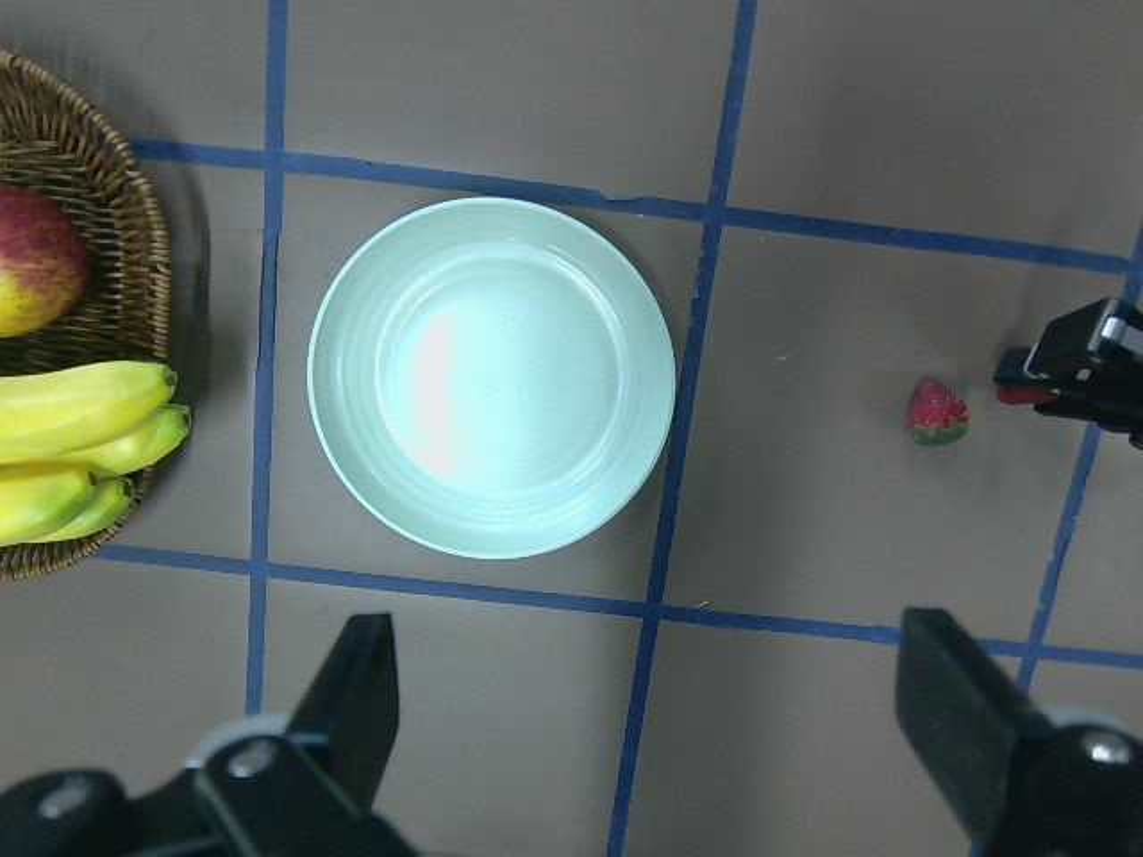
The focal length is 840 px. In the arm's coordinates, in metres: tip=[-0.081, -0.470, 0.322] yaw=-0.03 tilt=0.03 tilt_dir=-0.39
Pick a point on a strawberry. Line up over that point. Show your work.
Strawberry: pixel (938, 415)
Where the gripper would land: (602, 375)
Gap right in the picture ≈ 0.182 m
Gap up in the picture ≈ -0.023 m
Picture right, in the arm's axes = (cos(yaw), sin(yaw)) = (cos(-0.03), sin(-0.03)) = (1.000, -0.030)
Picture up, in the arm's axes = (-sin(yaw), cos(yaw)) = (0.030, 1.000)
Move = gap right * picture right + gap up * picture up = 0.182 * (1.000, -0.030) + (-0.023) * (0.030, 1.000) = (0.181, -0.028) m
New position = tip + move = (-0.081, -0.470) + (0.181, -0.028) = (0.100, -0.498) m
Distance to move = sqrt(0.181^2 + (-0.028)^2) = 0.183 m
Lined up before the move (within 0.02 m)? 0.183 >= 0.02, so no
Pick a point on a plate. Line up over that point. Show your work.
Plate: pixel (490, 374)
Where the gripper would land: (602, 375)
Gap right in the picture ≈ -0.062 m
Gap up in the picture ≈ 0.002 m
Picture right, in the arm's axes = (cos(yaw), sin(yaw)) = (cos(-0.03), sin(-0.03)) = (1.000, -0.030)
Picture up, in the arm's axes = (-sin(yaw), cos(yaw)) = (0.030, 1.000)
Move = gap right * picture right + gap up * picture up = -0.062 * (1.000, -0.030) + 0.002 * (0.030, 1.000) = (-0.062, 0.004) m
New position = tip + move = (-0.081, -0.470) + (-0.062, 0.004) = (-0.143, -0.466) m
Distance to move = sqrt((-0.062)^2 + 0.004^2) = 0.062 m
Lined up before the move (within 0.02 m)? 0.062 >= 0.02, so no
